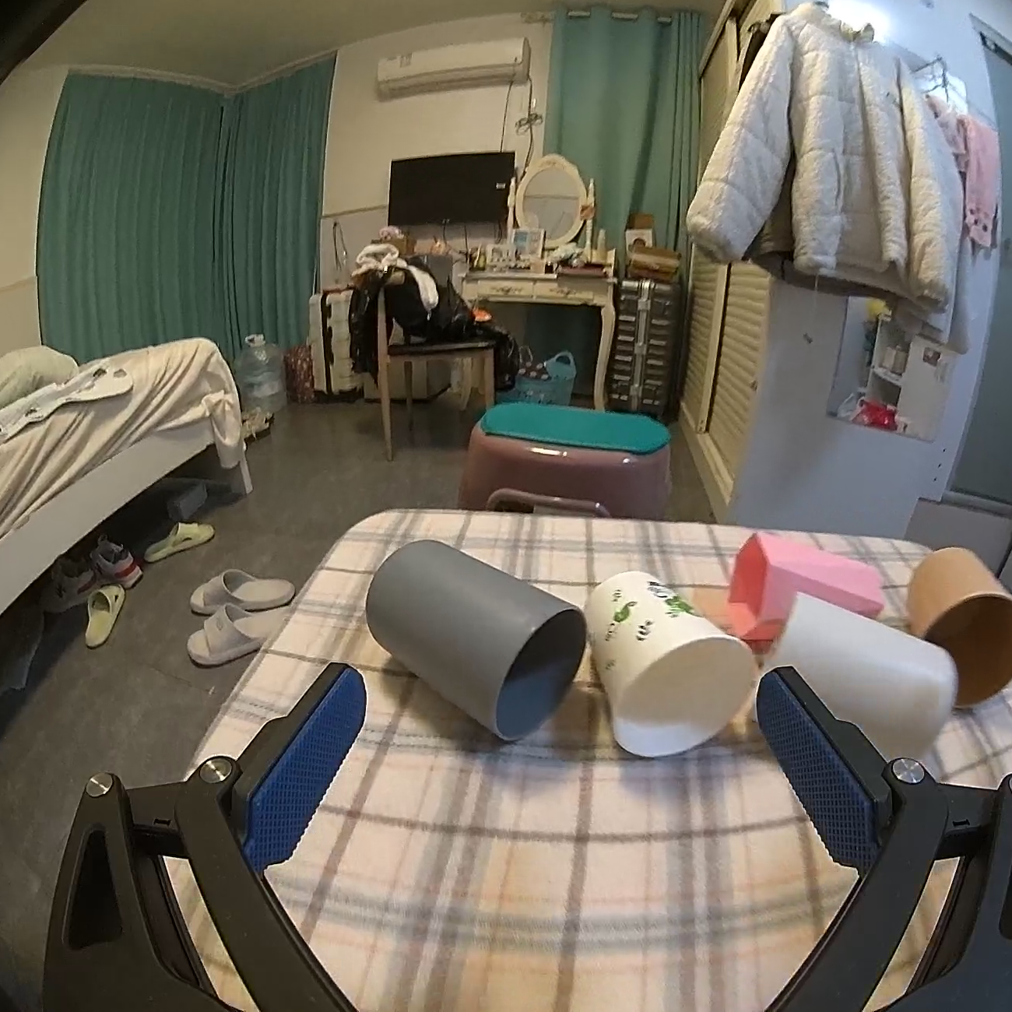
Q: Seen from the wrist camera, is moving the white paper cup seen at (x=675, y=676) toward the brown paper cup seen at (x=960, y=588) a move to the right or to the left?
A: Right.
Q: Can you tell me if the white paper cup seen at (x=675, y=676) is right or left of the grey cup seen at (x=501, y=648) in this shot?
A: Right.
Q: With the gripper camera view in mind, would the grey cup seen at (x=501, y=648) be wider than 3.3 cm? Return a boolean.
A: True
